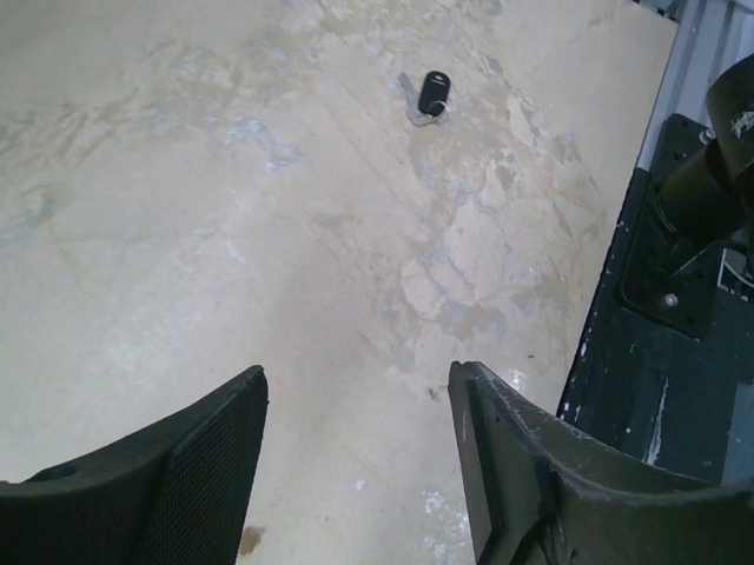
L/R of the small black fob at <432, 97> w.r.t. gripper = right
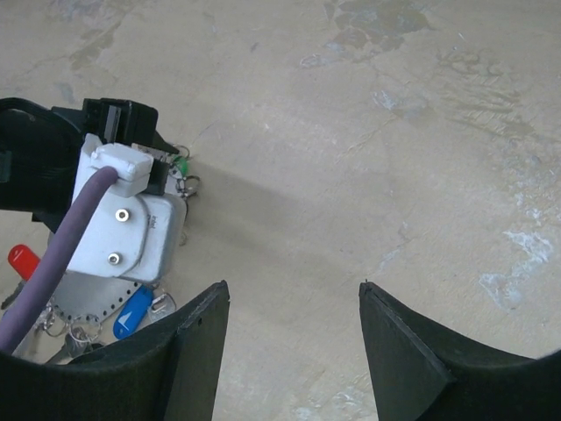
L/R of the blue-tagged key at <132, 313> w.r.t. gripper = left
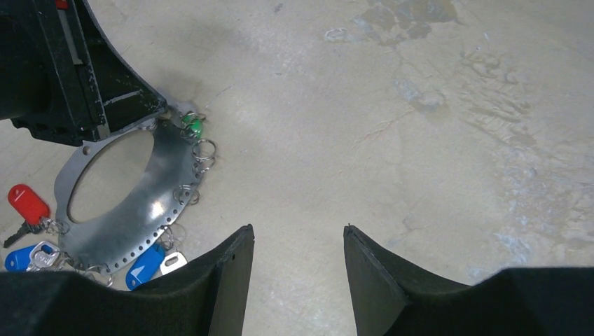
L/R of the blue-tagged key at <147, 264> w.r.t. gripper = left
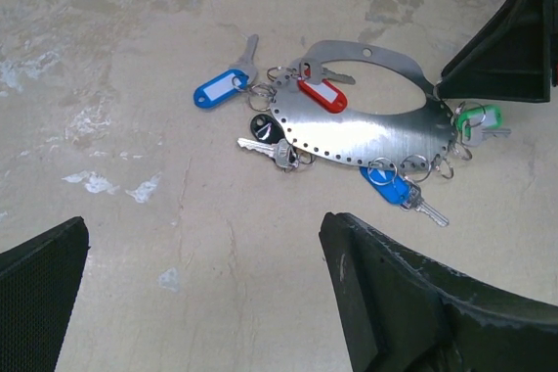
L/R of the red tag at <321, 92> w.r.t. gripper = right
